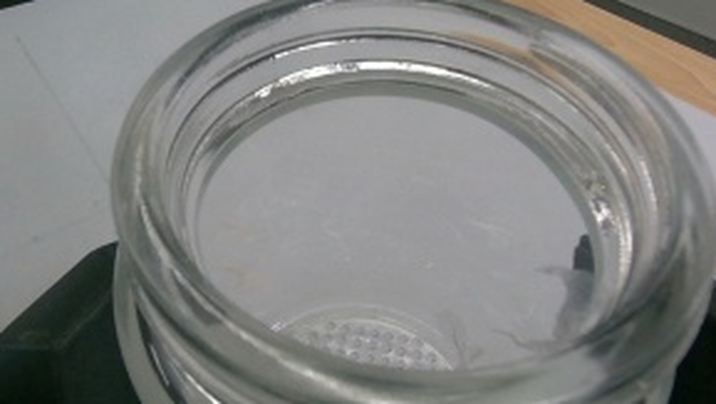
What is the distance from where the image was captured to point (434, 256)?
172mm

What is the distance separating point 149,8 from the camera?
39.5cm

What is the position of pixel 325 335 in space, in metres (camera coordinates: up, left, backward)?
(-0.036, 0.009, -0.143)

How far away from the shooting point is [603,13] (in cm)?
44.9

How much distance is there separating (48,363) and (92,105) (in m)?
0.293

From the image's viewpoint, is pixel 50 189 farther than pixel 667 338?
Yes

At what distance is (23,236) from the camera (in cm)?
24.4

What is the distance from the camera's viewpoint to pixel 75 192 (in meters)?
0.266

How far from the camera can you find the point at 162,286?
0.228 feet

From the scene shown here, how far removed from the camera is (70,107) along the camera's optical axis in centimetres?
31.3

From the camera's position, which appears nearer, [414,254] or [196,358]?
[196,358]

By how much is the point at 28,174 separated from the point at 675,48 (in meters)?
0.446

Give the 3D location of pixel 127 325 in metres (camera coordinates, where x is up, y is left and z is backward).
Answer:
(-0.017, 0.033, -0.073)

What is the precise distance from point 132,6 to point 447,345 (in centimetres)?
36.6

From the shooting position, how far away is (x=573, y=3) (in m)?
0.458

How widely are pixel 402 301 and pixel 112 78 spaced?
26.6cm

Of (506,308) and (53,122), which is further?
(53,122)
